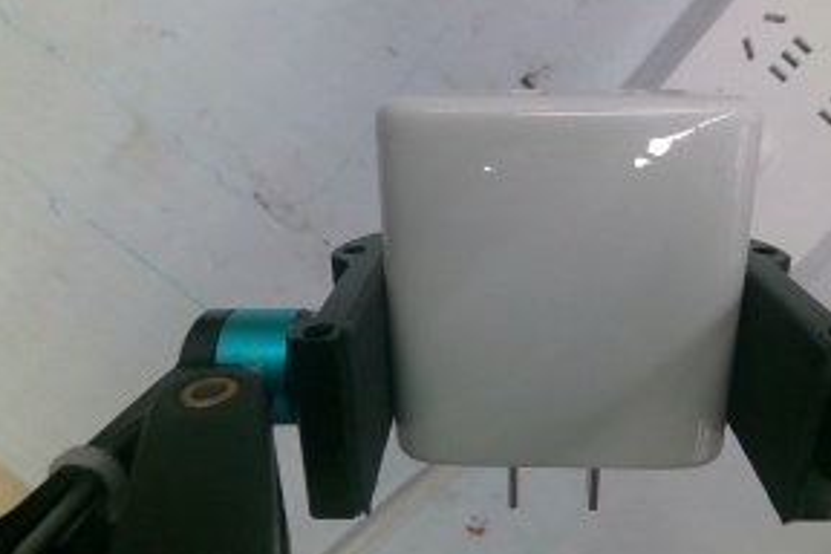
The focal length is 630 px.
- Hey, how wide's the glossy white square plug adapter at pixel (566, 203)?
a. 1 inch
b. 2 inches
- b. 2 inches
